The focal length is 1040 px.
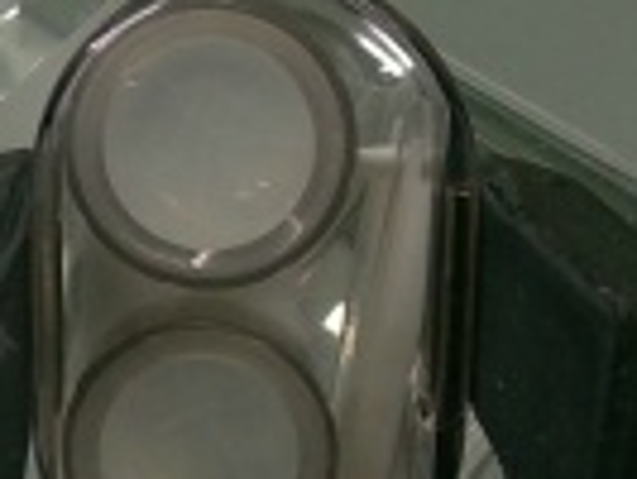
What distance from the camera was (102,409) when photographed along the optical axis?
0.275ft

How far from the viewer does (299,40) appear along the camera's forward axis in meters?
0.085

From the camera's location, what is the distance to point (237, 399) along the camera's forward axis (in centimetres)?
8.4

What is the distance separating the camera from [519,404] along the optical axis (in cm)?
8.7

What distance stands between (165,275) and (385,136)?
2.1 cm

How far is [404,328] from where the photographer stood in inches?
3.49

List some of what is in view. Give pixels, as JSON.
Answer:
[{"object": "clear two-well capsule", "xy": [246, 294]}]

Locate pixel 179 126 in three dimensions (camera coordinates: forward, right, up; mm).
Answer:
(84, -11, 9)

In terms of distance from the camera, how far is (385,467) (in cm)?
8.8

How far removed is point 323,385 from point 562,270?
0.82 inches

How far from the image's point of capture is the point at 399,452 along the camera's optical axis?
0.089 m

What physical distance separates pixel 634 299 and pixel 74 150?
44 mm

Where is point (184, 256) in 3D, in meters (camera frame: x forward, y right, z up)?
(0.083, -0.011, -0.001)

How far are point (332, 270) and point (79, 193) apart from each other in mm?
22

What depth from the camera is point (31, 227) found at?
3.35 inches
